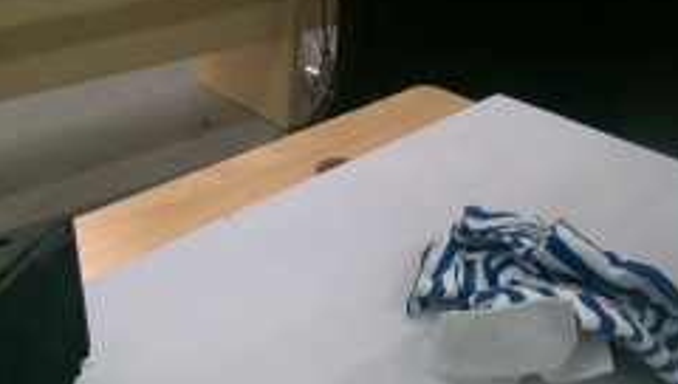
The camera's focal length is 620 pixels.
### Point (24,179) and point (134,345): which one is nearer to the camera? Tell me briefly.
Looks like point (134,345).

### What's farther from the viewpoint: point (165,162) or point (614,213)? Tell me briefly.
That's point (165,162).

### Looking at this photo, is point (628,168) farther from the camera than point (252,382)?
Yes

### depth of point (555,275)
Report lengths in centimeters. Tell me briefly.
Roughly 35.1 centimetres.

### Say how far point (628,168) is from point (165,162). Report lengths in centimeters. Tell me briefly.
About 156.3 centimetres.

